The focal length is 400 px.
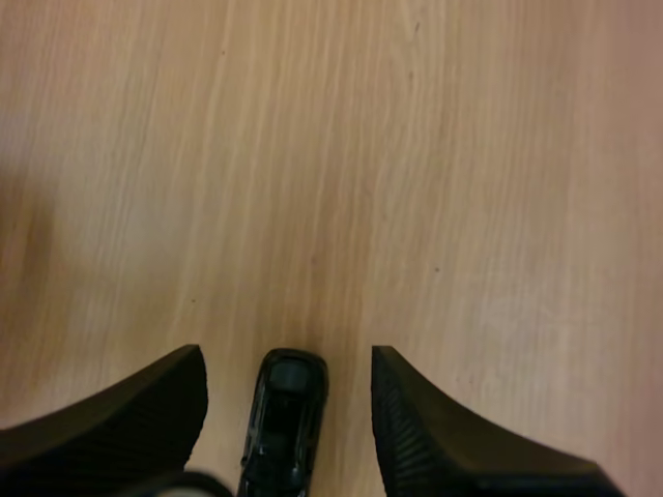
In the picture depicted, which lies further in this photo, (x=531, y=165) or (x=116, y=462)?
(x=531, y=165)

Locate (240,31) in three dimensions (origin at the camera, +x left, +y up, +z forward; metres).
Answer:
(0.043, 0.101, 0.182)

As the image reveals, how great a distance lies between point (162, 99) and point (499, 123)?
0.15 metres

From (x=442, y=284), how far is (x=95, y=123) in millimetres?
170

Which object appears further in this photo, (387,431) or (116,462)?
(387,431)

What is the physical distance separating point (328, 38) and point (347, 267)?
0.10 meters

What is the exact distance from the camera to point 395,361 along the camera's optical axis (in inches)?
4.31

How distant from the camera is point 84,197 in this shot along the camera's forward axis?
0.18 m

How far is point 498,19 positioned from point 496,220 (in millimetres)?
92

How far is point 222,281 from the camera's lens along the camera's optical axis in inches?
6.80

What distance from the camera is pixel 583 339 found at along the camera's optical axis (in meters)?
0.17

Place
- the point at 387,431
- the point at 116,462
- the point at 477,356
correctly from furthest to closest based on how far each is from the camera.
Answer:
the point at 477,356 → the point at 387,431 → the point at 116,462

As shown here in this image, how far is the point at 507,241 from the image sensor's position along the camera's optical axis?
0.17 meters

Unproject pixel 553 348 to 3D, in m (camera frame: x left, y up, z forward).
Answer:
(-0.092, -0.040, 0.166)

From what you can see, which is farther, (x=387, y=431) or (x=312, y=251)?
(x=312, y=251)

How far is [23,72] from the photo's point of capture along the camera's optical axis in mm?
184

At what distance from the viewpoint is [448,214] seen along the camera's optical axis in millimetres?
172

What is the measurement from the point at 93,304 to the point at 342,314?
0.11 m

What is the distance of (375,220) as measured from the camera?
173 mm

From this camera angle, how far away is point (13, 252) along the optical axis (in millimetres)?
176

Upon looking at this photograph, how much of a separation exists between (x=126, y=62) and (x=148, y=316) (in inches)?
4.58

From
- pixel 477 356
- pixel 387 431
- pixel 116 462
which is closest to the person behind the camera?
pixel 116 462

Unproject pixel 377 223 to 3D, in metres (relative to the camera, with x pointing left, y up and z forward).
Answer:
(-0.019, 0.013, 0.173)
